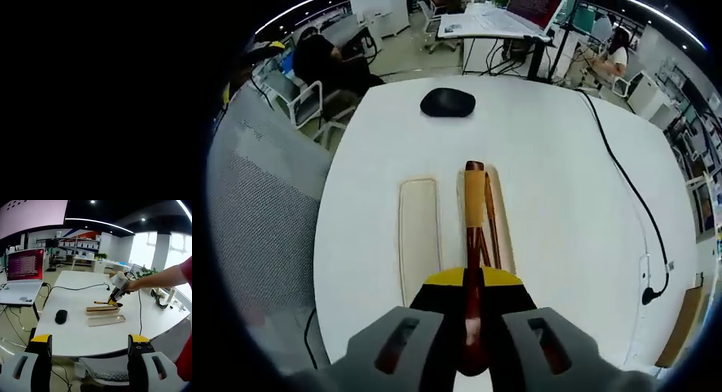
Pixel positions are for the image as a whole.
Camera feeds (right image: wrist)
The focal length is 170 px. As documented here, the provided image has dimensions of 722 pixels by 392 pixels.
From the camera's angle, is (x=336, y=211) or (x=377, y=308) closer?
(x=377, y=308)

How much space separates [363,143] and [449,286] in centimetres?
29.1

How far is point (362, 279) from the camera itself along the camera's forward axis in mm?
173

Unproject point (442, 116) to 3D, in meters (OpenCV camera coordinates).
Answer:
(-0.049, -0.130, 0.281)

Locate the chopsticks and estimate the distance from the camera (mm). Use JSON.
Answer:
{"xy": [494, 233], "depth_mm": 198}

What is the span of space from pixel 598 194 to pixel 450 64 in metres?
2.246

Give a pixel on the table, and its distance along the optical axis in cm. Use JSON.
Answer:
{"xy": [559, 172], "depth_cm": 24.6}

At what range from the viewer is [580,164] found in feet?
0.835

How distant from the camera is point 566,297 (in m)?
0.170

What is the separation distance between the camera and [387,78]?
5.377 ft

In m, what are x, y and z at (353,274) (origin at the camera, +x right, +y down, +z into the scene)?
(-0.159, 0.115, 0.174)

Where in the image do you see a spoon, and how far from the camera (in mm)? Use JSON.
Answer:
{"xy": [474, 236], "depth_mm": 128}

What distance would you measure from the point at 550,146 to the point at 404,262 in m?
0.282

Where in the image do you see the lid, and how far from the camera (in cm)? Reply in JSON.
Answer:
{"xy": [418, 238], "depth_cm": 20.0}

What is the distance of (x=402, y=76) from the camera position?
1633 mm

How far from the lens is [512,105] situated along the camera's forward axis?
0.304 m

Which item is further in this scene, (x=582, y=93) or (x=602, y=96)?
(x=602, y=96)

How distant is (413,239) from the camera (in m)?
0.199

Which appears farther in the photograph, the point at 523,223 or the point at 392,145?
the point at 392,145

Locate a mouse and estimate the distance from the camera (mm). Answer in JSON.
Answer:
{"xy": [447, 103], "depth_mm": 269}

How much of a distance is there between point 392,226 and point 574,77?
2662mm

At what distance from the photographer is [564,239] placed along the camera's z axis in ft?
0.667
